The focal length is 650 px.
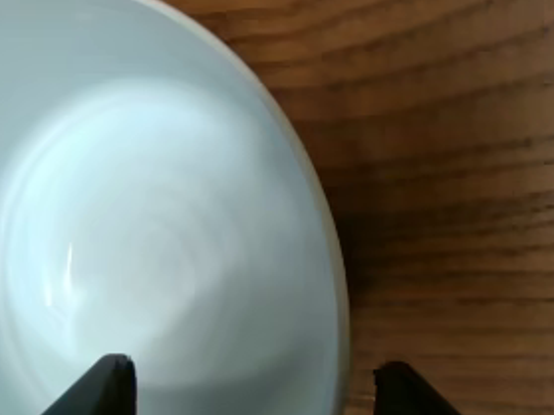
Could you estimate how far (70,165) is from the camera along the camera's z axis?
6.10 inches

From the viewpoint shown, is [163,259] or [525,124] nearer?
[525,124]

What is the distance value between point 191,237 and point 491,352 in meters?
0.068

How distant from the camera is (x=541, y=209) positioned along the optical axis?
5.11 inches

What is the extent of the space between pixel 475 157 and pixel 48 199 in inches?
3.96

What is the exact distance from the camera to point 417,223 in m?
0.138

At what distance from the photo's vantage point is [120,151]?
0.151 m

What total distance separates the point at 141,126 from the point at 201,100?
0.056ft

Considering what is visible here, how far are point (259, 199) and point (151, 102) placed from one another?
0.109 ft

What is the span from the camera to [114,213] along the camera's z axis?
0.155 metres

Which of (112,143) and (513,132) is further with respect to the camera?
(112,143)

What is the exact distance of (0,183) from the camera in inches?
6.09

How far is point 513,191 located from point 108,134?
0.091 meters

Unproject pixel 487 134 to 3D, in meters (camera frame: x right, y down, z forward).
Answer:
(0.043, -0.015, 0.132)

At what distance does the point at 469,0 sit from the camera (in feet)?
0.434

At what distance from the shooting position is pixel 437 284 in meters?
0.137

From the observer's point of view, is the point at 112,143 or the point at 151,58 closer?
the point at 151,58

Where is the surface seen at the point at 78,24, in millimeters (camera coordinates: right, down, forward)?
(-39, -36, 122)

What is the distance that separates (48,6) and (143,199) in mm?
51

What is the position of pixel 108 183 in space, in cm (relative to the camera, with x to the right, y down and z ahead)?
(-4.1, -0.6, 15.4)

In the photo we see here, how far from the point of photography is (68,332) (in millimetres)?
161
